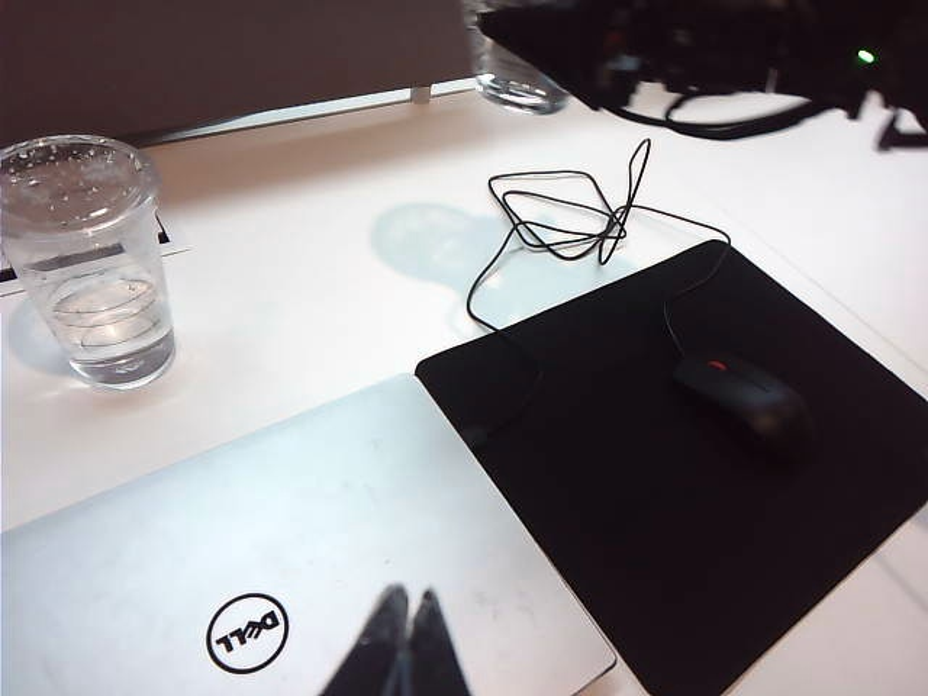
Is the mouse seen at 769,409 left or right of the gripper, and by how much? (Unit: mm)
right: 218
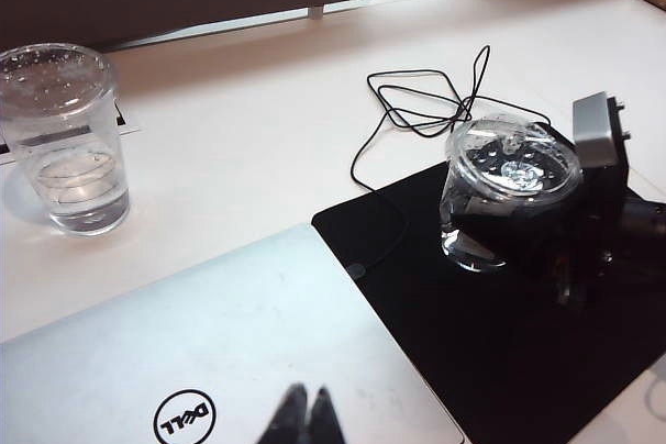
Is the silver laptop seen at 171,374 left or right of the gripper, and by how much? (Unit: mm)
left: 128
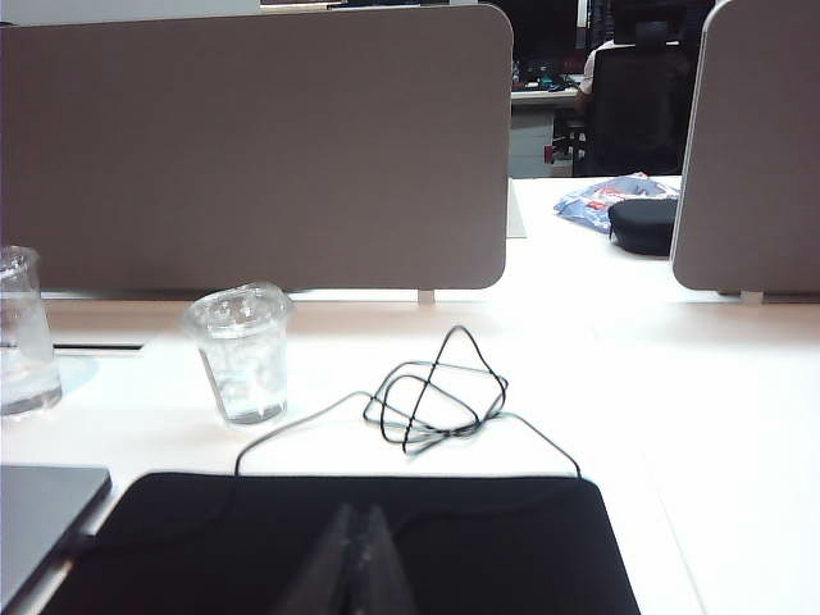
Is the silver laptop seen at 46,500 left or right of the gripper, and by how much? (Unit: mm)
left: 266
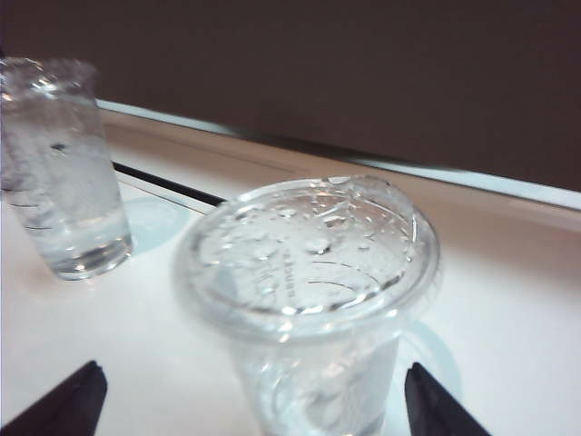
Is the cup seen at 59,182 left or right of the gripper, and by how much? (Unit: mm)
left: 154
